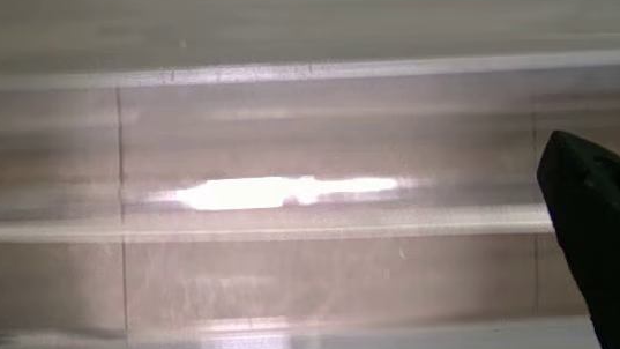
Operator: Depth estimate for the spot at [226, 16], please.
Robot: Approx. 12 in
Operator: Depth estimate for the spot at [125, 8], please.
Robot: Approx. 12 in
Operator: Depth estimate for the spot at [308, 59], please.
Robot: Approx. 12 in
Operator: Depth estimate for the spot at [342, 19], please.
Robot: Approx. 13 in
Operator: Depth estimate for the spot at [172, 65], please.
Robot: Approx. 12 in
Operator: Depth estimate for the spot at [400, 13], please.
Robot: Approx. 13 in
